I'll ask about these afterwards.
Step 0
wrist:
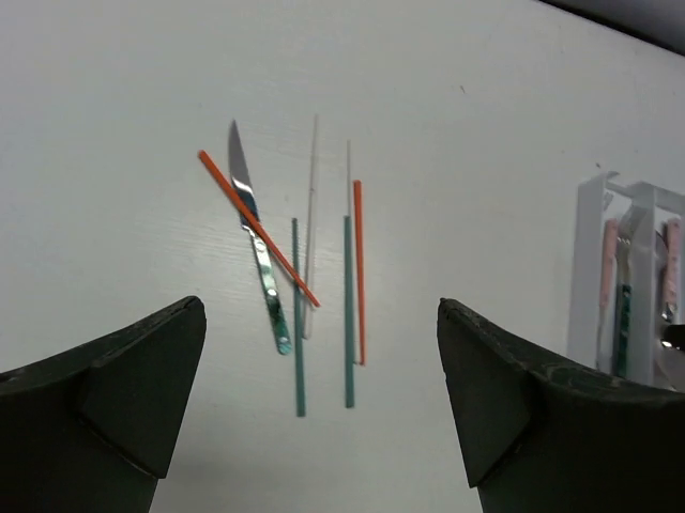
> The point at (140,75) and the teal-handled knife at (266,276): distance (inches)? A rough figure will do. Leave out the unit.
9
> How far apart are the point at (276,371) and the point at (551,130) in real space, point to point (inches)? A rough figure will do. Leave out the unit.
17
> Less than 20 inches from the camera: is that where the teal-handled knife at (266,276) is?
Yes
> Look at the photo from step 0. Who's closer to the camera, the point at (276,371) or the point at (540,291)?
point at (276,371)
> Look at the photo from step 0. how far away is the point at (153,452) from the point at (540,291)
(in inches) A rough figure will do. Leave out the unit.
18
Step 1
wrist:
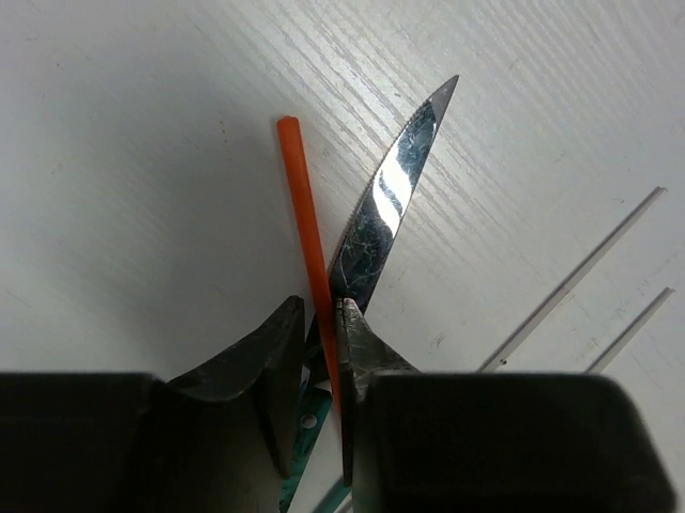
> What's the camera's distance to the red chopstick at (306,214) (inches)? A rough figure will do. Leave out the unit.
5
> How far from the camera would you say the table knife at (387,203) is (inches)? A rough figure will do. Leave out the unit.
6
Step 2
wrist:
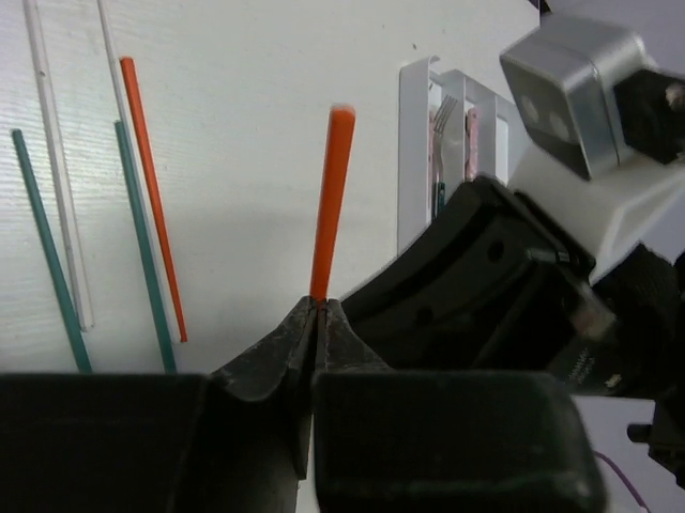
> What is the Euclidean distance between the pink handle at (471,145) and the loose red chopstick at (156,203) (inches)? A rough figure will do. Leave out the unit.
16
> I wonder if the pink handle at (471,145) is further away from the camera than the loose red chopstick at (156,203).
Yes
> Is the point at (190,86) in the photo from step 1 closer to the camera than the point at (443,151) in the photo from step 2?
Yes
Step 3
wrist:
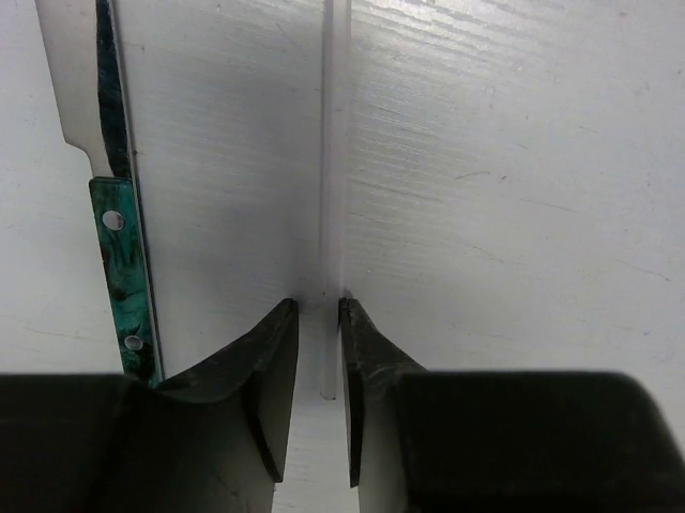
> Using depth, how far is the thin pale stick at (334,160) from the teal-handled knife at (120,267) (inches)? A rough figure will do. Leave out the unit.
3
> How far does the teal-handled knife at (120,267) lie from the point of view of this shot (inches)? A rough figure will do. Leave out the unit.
5
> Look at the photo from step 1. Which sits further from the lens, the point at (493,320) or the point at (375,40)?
point at (493,320)
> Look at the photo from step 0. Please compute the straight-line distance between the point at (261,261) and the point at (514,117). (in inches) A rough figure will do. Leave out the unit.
14
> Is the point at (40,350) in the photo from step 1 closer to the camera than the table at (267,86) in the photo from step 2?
Yes
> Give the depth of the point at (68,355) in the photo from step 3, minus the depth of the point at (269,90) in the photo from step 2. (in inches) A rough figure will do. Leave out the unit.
-7
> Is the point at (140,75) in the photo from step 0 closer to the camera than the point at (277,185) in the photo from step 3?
No
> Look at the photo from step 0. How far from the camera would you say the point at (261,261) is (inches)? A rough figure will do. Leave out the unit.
16
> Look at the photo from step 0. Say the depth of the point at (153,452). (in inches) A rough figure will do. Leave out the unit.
4
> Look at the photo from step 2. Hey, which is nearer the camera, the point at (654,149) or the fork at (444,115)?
point at (654,149)
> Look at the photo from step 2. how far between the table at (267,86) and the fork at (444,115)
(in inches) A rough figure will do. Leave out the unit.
10
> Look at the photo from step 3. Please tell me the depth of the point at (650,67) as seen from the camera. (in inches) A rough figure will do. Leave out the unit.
5
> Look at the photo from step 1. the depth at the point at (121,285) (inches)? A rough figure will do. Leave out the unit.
6
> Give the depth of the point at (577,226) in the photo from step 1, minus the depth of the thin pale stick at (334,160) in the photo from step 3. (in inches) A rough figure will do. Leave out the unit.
1
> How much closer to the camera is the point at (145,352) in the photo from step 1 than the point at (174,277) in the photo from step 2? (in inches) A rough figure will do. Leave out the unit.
5
